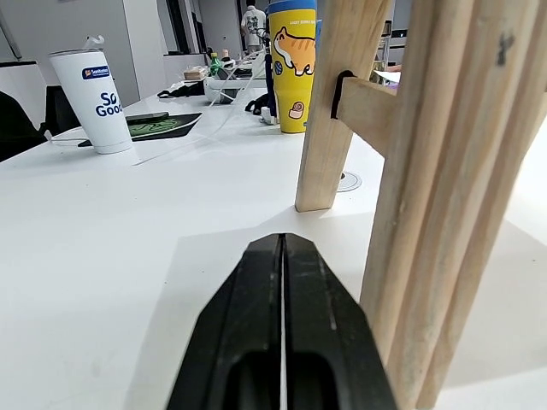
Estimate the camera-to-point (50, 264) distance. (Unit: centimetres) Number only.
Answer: 21.9
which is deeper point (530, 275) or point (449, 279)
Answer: point (530, 275)
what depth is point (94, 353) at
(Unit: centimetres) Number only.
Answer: 14.4
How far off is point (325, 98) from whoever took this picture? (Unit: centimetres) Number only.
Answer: 18.4
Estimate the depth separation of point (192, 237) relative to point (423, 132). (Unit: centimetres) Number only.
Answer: 16.5
